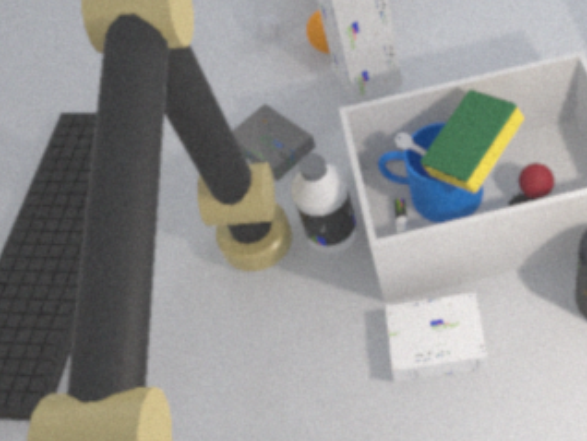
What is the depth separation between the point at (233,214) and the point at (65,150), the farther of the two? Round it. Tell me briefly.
Around 23 centimeters deeper.
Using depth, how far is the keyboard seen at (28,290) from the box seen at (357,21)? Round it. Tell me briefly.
51 centimeters or so.
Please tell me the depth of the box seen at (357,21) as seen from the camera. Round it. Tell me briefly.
113 centimeters.
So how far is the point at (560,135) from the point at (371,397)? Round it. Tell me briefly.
Just about 41 centimeters.
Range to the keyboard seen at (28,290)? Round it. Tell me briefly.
Maybe 116 centimeters.
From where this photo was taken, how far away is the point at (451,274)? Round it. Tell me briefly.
The camera is 104 centimeters from the point at (451,274).
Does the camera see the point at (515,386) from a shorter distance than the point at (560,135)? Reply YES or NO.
YES
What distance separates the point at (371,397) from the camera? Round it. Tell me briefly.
That's 101 centimeters.
